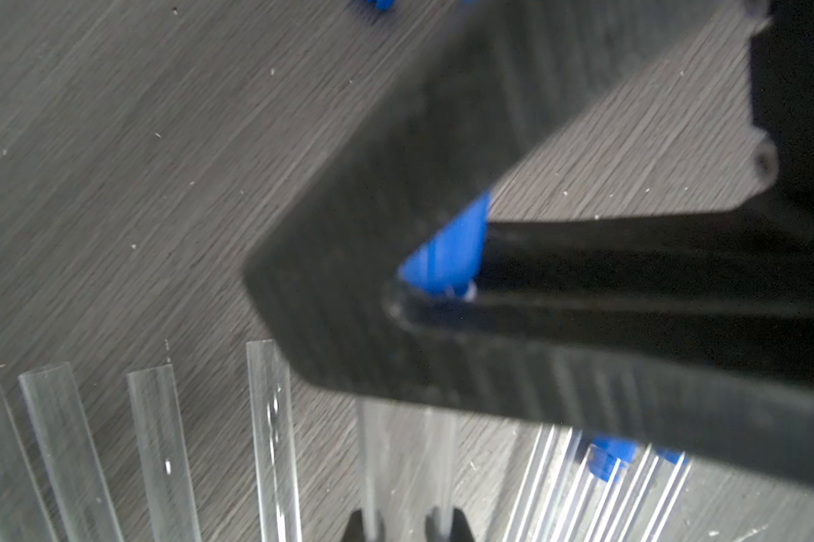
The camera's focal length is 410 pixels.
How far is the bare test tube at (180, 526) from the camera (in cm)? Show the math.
Real size ~ 1.8 cm
Opposite edges: (153, 531), (198, 523)
Size in pixels = sqrt((198 - 153)**2 + (531 - 523)**2) = 46 px
Depth = focal length * real size / size in pixels = 410 * 1.8 / 46 = 16.0 cm
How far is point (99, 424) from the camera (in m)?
0.16
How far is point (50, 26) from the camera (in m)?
0.17
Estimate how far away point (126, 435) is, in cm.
16.4
